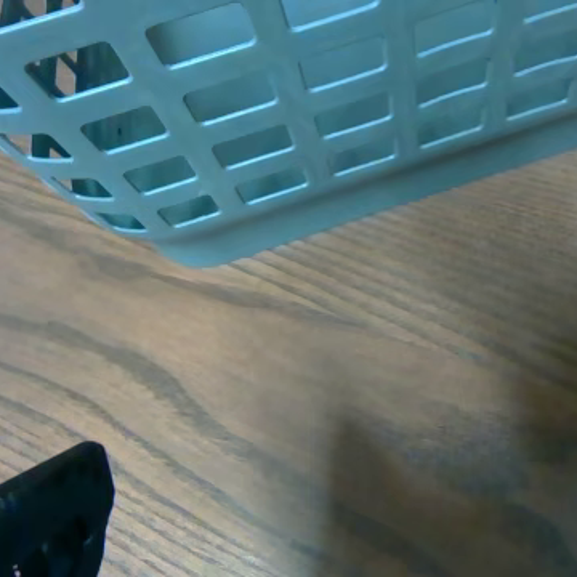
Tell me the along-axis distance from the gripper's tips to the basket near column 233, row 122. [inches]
3.8 inches.
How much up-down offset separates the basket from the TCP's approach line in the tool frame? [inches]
1.9 inches up.
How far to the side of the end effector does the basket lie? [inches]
1.5 inches to the left.
